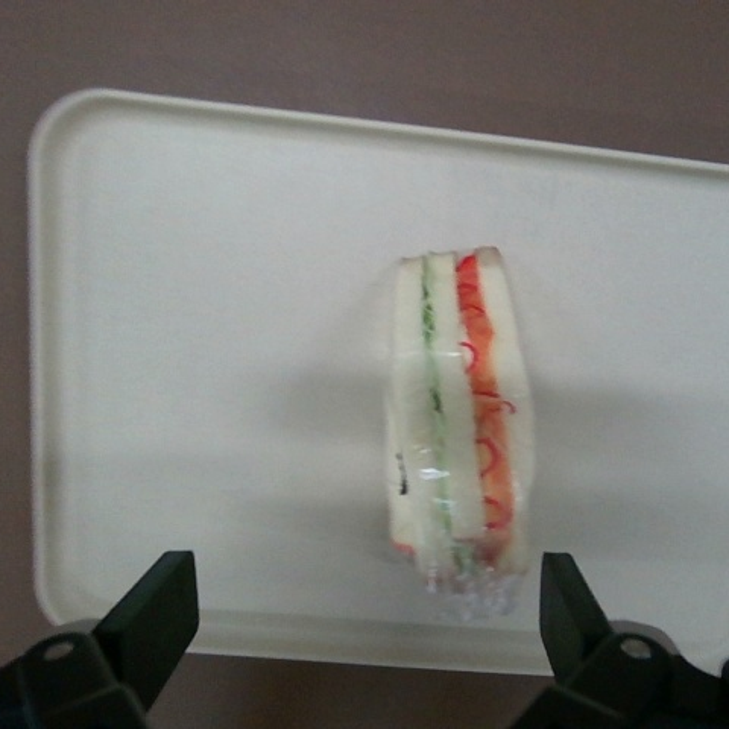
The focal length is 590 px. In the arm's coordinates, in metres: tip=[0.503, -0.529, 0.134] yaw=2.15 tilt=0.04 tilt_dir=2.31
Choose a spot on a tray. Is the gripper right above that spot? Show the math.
Tray: pixel (219, 243)
Spot straight below the gripper: (380, 436)
Offset right in the picture ≈ -0.072 m
Offset up in the picture ≈ 0.094 m
Picture right, in the arm's axes = (cos(yaw), sin(yaw)) = (cos(2.15), sin(2.15)) = (-0.547, 0.837)
Picture up, in the arm's axes = (-sin(yaw), cos(yaw)) = (-0.837, -0.547)
Move = offset right × picture right + offset up × picture up = -0.072 × (-0.547, 0.837) + 0.094 × (-0.837, -0.547) = (-0.039, -0.112) m
New position = tip + move = (0.503, -0.529) + (-0.039, -0.112) = (0.464, -0.641) m
Length of the move = √((-0.039)² + (-0.112)²) = 0.119 m
Lined up (within 0.02 m)? 0.119 ≥ 0.02, so no
